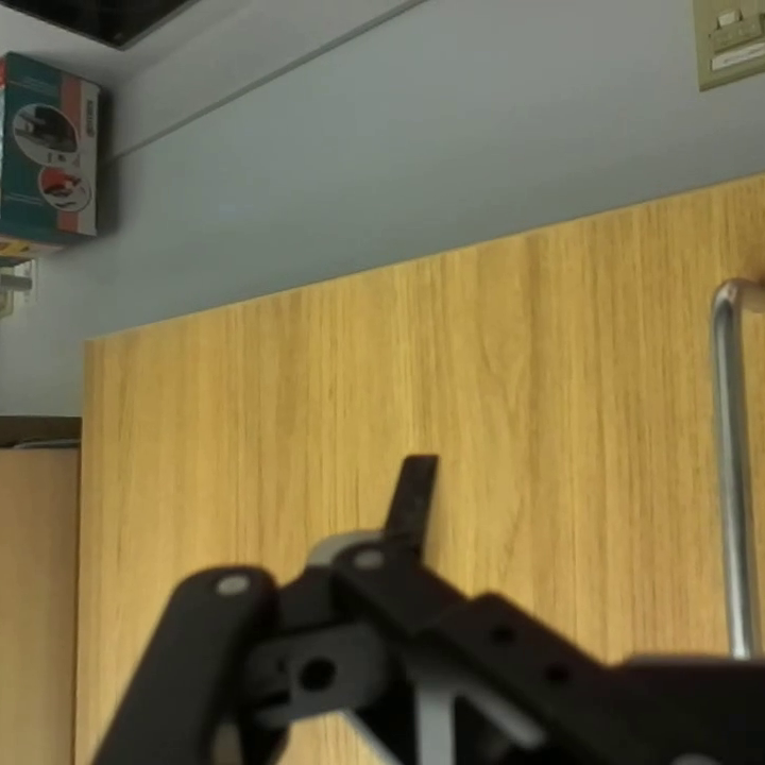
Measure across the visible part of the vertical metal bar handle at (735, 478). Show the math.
Actual size: about 9.4 cm
Endpoints: (728, 635), (744, 278)
Apparent size = sqrt((744 - 728)^2 + (635 - 278)^2) = 357 px
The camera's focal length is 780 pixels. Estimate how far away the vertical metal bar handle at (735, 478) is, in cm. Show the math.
Depth = focal length * actual size / apparent size = 780 * 9.4 / 357 = 20.5 cm
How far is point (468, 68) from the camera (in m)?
0.790
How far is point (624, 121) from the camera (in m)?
0.674
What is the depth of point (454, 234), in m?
0.793
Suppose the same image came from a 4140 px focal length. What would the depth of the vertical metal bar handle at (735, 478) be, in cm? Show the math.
Depth = focal length * actual size / apparent size = 4140 * 9.4 / 357 = 109.0 cm
